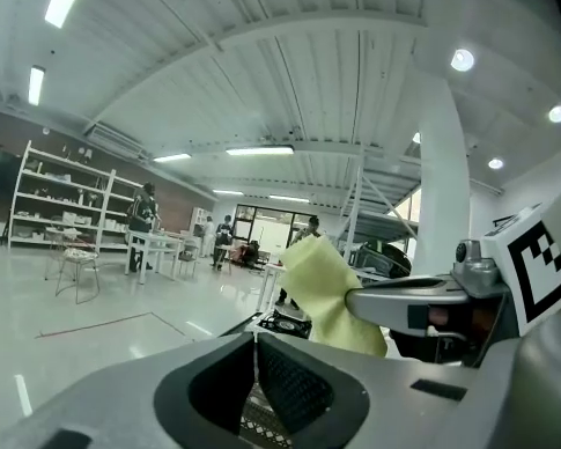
Compared with the point at (x=363, y=263), the point at (x=243, y=177) is farther from the lens by 382 centimeters.
The point at (x=90, y=278) sits 157 centimeters from the camera.
Comparing the point at (x=230, y=277) with the point at (x=207, y=307), the object at greater depth is the point at (x=230, y=277).
Ranking the point at (x=191, y=100) and the point at (x=237, y=226) by depth, the farther comes out as the point at (x=237, y=226).
A string stretched from the point at (x=230, y=277) to the point at (x=243, y=177) would measure 288 centimeters.
The 3D distance between the point at (x=237, y=226) and the point at (x=363, y=263) comes to 426 centimeters.
